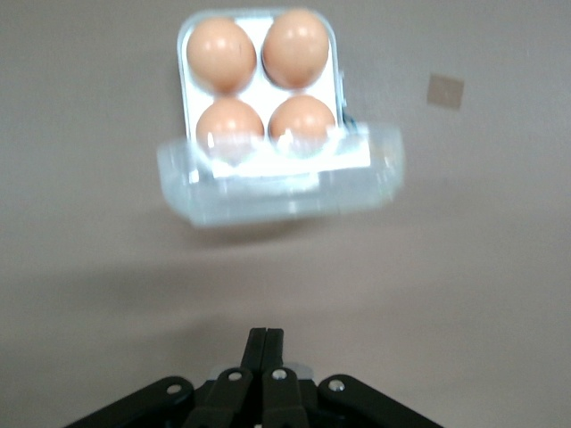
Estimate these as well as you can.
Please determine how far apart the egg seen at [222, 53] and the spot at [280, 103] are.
4.7 cm
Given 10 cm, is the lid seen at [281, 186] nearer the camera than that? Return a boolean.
False
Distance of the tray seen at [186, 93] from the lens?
21.8 cm
